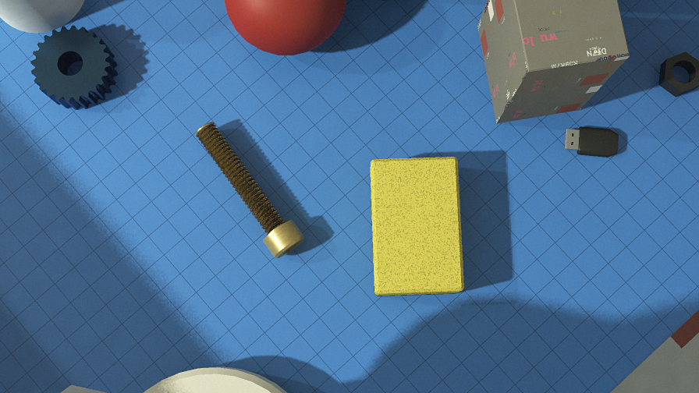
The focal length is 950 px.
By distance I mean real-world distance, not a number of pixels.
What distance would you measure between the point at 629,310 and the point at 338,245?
20.4cm

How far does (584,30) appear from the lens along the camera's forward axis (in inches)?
21.55

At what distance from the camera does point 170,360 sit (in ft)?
2.12

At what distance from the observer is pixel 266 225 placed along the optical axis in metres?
0.64

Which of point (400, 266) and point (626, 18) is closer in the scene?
point (400, 266)

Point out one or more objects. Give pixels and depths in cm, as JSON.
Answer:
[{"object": "sponge", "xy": [416, 226], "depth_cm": 62.4}, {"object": "plug", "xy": [592, 141], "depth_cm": 65.9}, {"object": "bolt", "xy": [250, 192], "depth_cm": 64.4}, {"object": "gear", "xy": [69, 53], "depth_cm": 66.1}]

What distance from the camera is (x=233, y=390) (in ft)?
1.99

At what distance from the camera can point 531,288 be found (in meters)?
0.65

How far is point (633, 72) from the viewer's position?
0.67 metres

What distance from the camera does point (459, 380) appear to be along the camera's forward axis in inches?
25.24

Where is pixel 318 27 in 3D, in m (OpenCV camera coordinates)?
(-0.020, -0.111, 0.624)

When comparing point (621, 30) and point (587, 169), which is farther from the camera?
point (587, 169)

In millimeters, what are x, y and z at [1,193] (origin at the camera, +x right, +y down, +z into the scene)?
(-244, -2, 664)

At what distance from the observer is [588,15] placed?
54.9 centimetres

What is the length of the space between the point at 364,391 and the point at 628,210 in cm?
22.1

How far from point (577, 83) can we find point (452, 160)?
96mm

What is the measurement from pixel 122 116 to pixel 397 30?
0.21 meters

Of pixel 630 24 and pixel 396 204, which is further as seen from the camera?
pixel 630 24
